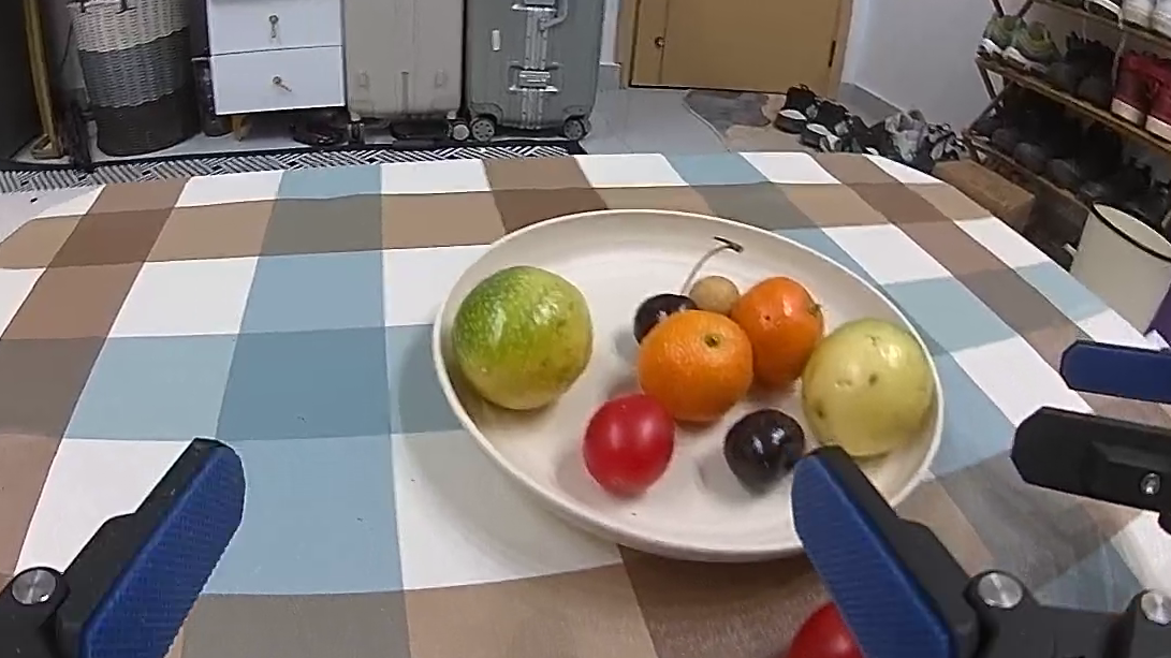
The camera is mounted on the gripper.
Of the two objects, the red tomato seen at <628, 441> and the large green fruit seen at <521, 330>, the one that is longer in reality is the large green fruit.
With the shoe rack seen at <1009, 73> as the reference, the red tomato seen at <628, 441> lies to the left in the picture.
from the camera's view, the shoe rack seen at <1009, 73> is, relative to the large green fruit seen at <521, 330>, on the right.
toward the shoe rack seen at <1009, 73>, the camera-relative depth direction for the red tomato seen at <628, 441>: farther
the large green fruit seen at <521, 330> is the destination; in depth from the camera, the shoe rack seen at <1009, 73> goes closer
The large green fruit seen at <521, 330> is the target; the vertical direction the shoe rack seen at <1009, 73> needs to travel in the image is down.
